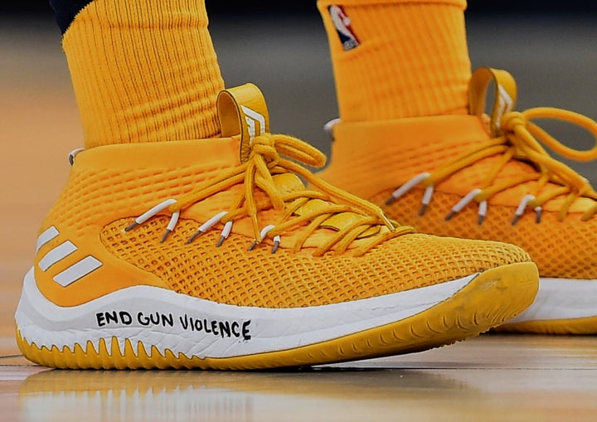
the yellow mesh upper near (231, 261) width, estimated:
96 mm
the yellow mesh upper near (231, 261) size along longest axis:
286 mm
the rubber outsole near (361, 345) estimated length:
284 mm
the yellow basketball shoe near (244, 263) measured length:
296 mm
